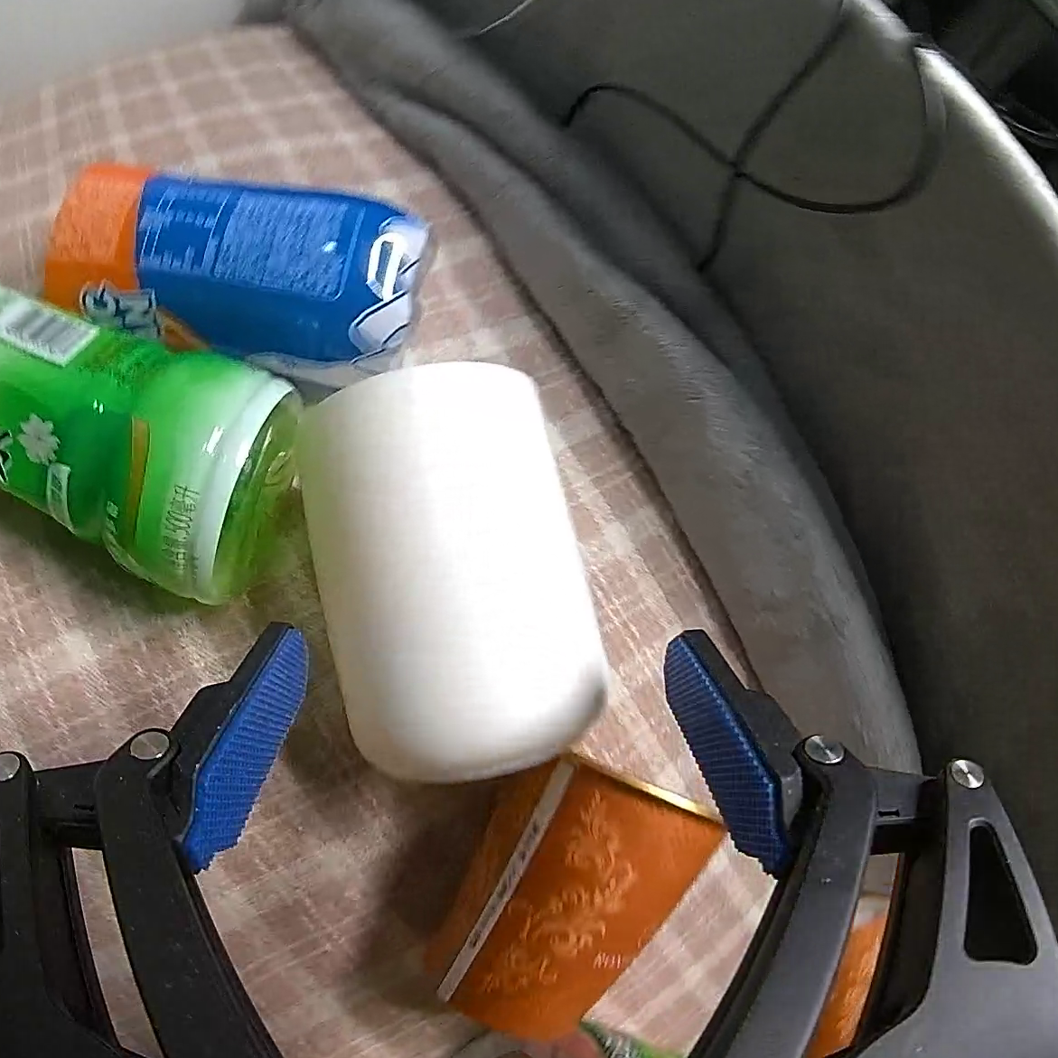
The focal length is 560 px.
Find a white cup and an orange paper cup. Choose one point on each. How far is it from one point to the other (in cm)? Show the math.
White cup: pixel (441, 568), depth ≈ 11.8 cm
Orange paper cup: pixel (568, 902), depth ≈ 10.5 cm
Gap in the image plane ≈ 8.7 cm
Depth gap = 11.8 − 10.5 = 1.3 cm
Distance = √(gap in the image plane² + depth gap²) = √(8.7² + 1.3²) = 8.8 cm
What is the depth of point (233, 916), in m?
0.12
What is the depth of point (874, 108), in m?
0.12
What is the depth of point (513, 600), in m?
0.12
